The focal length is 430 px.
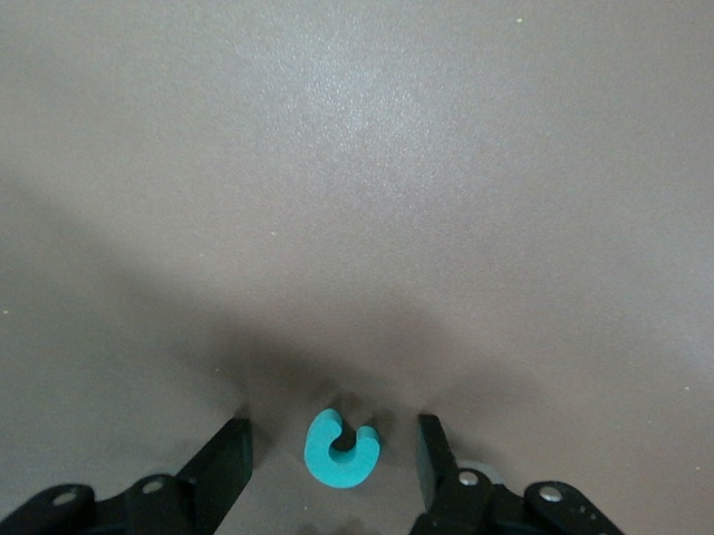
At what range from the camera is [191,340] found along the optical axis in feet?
0.480

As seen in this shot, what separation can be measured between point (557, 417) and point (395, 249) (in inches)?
3.25

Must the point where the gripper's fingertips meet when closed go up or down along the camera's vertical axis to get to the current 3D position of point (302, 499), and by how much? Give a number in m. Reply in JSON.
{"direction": "down", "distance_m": 0.019}

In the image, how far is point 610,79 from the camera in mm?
141

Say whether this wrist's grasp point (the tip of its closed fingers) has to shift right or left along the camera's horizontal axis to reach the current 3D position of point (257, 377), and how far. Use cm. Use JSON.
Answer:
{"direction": "left", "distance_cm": 2.5}

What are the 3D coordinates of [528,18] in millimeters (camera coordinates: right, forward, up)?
(54, 139, 82)

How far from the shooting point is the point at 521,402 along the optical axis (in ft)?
0.494

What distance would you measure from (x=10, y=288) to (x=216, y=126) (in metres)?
0.088

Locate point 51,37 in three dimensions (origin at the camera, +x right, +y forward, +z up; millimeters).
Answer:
(-98, 136, 75)

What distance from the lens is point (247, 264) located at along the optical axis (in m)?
0.144

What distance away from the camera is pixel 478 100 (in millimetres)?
141

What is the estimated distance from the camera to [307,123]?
0.140 m

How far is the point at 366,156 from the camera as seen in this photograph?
142 millimetres

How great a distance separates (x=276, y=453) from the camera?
0.495 ft

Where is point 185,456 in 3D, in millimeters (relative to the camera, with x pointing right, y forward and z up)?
(-61, 151, -65)

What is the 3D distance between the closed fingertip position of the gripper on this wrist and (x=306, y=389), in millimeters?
28

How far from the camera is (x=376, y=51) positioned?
139 mm

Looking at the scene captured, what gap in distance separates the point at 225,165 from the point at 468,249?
0.278 ft

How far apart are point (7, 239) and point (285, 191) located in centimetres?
9.3

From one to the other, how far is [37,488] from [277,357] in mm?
97

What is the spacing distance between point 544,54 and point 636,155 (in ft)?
0.150

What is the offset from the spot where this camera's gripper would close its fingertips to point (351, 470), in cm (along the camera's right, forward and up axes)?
(0.8, -2.1, -0.4)
